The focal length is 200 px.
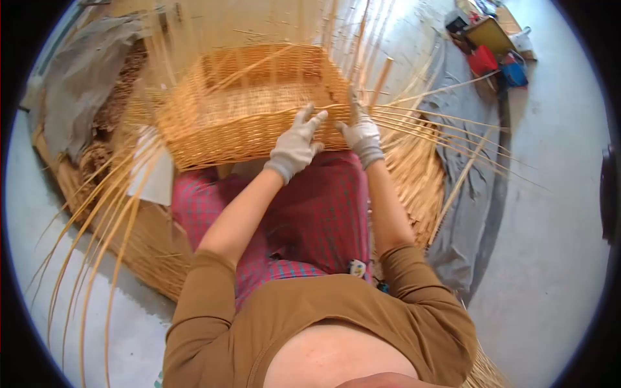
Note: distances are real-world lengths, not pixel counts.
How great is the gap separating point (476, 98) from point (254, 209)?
5.536 feet

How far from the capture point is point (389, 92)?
93.0cm

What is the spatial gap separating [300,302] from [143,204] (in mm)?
955

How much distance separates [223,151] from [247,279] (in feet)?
1.124

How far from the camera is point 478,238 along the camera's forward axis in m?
0.944

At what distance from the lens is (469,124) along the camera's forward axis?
0.976m

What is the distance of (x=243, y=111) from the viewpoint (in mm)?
652

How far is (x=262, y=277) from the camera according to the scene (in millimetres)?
481

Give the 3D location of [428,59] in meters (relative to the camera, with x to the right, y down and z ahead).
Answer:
(0.820, -0.944, 0.978)

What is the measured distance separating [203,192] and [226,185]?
12.4 centimetres

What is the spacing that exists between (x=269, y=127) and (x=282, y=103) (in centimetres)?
27.5

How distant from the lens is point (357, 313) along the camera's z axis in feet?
0.719

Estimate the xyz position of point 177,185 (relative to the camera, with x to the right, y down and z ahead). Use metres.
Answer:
(-0.362, -0.023, 0.452)

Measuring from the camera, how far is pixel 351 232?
48.9 cm

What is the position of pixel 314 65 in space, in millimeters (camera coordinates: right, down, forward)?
(12, -587, 778)

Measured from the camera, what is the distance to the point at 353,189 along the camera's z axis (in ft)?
1.578

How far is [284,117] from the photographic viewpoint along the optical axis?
1.506 feet

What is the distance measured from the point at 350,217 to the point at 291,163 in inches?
7.95
